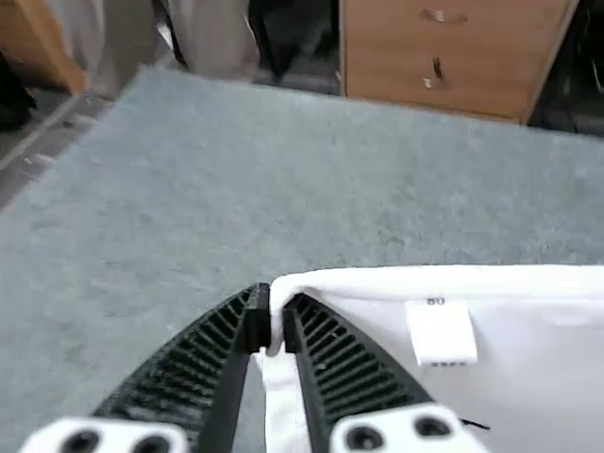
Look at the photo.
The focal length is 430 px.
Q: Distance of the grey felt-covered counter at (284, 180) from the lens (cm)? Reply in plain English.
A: The depth is 42.1cm.
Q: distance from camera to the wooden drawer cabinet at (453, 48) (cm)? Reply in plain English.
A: Somewhere near 95.4cm.
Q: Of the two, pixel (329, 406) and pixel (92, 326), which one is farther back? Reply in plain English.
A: Pixel (92, 326) is deeper.
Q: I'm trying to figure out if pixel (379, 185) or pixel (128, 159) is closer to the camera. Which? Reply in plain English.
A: Pixel (379, 185) sits closer.
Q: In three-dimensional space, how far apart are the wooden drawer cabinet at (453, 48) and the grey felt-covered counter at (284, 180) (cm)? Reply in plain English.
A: Best guess: 73.3cm.
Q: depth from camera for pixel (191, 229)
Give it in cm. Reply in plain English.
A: I'd say 40.6cm.
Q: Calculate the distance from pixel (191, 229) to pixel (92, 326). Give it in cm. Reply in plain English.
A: approx 11.6cm
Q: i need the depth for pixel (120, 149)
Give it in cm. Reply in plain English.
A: Around 49.0cm.
